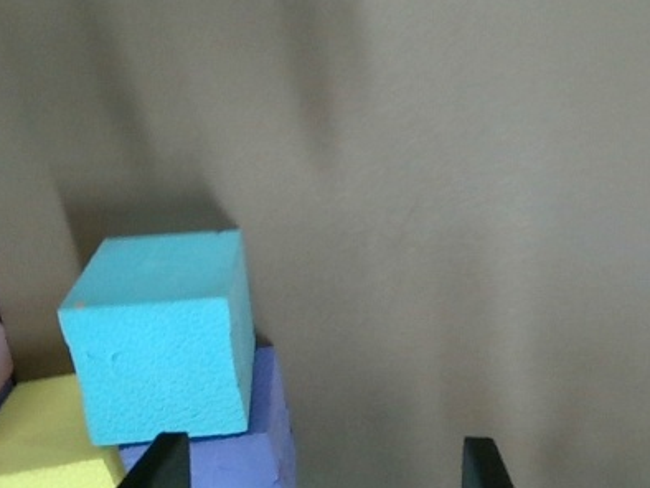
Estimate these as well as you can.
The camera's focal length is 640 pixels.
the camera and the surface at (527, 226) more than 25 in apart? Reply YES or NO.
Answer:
NO
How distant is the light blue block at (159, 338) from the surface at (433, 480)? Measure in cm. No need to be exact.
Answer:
19
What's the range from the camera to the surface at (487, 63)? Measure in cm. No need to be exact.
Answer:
25
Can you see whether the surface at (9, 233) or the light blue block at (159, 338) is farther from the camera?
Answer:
surface at (9, 233)
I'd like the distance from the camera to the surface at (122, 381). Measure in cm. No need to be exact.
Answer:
22
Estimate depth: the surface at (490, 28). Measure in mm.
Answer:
247
